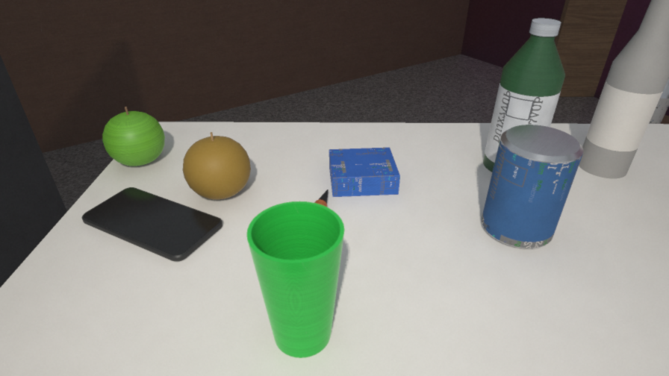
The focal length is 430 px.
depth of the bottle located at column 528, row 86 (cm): 49.7
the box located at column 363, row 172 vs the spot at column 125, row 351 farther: box located at column 363, row 172
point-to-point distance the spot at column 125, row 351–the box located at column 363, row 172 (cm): 30.6
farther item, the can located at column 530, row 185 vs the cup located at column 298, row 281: can
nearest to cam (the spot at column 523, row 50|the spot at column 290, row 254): spot at column 290, row 254
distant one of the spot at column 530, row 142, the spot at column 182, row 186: spot at column 182, row 186
